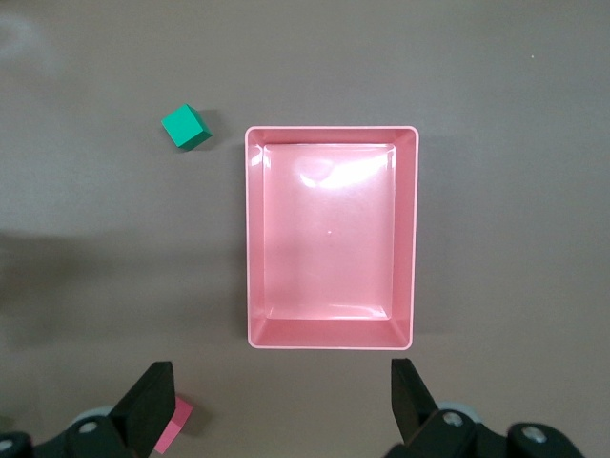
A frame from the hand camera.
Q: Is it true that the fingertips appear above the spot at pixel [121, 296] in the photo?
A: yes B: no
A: B
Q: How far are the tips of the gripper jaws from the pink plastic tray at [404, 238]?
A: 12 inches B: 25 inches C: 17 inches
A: C
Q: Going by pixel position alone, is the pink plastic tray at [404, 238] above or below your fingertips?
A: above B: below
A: A
